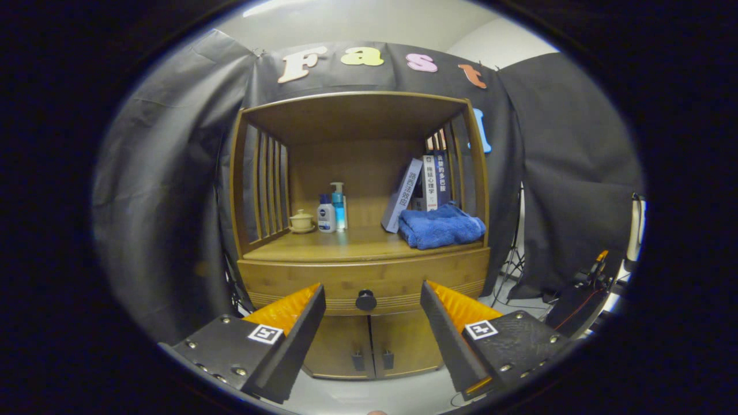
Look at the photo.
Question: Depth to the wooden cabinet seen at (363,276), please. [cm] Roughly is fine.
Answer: About 33 cm

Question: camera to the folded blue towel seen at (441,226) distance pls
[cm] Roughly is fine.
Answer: About 36 cm

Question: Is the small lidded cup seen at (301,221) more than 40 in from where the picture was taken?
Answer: No

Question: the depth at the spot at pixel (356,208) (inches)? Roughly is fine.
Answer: About 27 in

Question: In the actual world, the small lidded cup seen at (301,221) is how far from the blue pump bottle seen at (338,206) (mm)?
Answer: About 132 mm

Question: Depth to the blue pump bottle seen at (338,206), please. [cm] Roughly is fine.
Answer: About 61 cm

